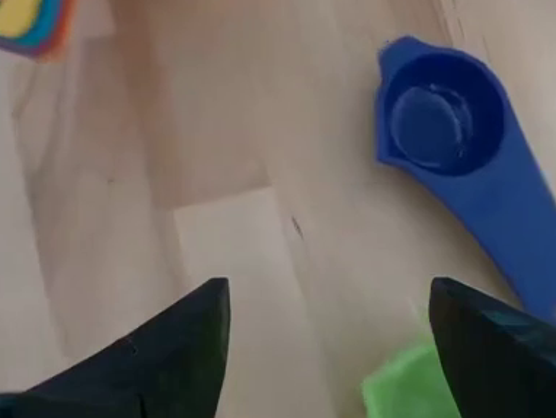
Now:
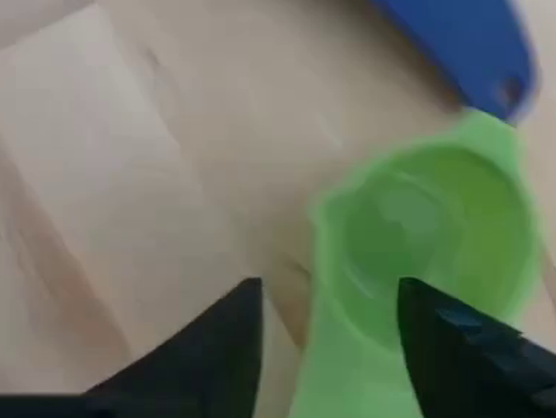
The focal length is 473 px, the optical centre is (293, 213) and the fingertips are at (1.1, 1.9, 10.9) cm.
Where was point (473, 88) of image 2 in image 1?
[536, 302]
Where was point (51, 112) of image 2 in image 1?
[221, 250]
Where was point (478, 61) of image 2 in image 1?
[543, 283]
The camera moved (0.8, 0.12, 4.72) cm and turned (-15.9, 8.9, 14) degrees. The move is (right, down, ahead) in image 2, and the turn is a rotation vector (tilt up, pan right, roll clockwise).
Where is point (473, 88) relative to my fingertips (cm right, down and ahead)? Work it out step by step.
Match in image 1: (536, 302)
Lens distortion: small
Corrected for the turn = (536, 302) rotated by (15.9, -8.9, -14) degrees = (448, 120)
Parallax in y = 120 - 88 = 32 px
Pixels from centre = 120 - 213 = -93 px
Depth = (focal length × move down - pixels from centre × move ahead) / parallax = (473 × 0.12 - (-93) × 4.72) / 32 = (56.76 - (-438.96)) / 32 = 495.72 / 32 = 15.5 cm
Right of the camera = (x - centre x) × depth / focal length = (473 - 293) × 15.5 / 473 = 5.9 cm
Down from the camera = (y - centre y) × depth / focal length = (88 - 213) × 15.5 / 473 = -4.1 cm
From the fingertips = (right, down, depth) - fingertips = (5.9, -4.1, 15.5) - (1.1, 1.9, 10.9) = (4.8, -6.0, 4.6) cm
Between the fingers? no
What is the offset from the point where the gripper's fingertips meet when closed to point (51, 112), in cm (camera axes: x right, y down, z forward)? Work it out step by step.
Match in image 1: (221, 250)
Lens distortion: small
Corrected for the turn = (221, 250) rotated by (15.9, -8.9, -14) degrees = (138, 144)
Parallax in x = 138 - 51 = 87 px
Pixels from centre = 138 - 293 = -155 px
Depth = (focal length × move right - pixels from centre × move ahead) / parallax = (473 × 0.8 - (-155) × 4.72) / 87 = (378.4 - (-731.6)) / 87 = 1110 / 87 = 12.8 cm
Right of the camera = (x - centre x) × depth / focal length = (51 - 293) × 12.8 / 473 = -6.5 cm
Down from the camera = (y - centre y) × depth / focal length = (112 - 213) × 12.8 / 473 = -2.7 cm
From the fingertips = (right, down, depth) - fingertips = (-6.5, -2.7, 12.8) - (1.1, 1.9, 10.9) = (-7.6, -4.6, 1.9) cm
Between the fingers? no
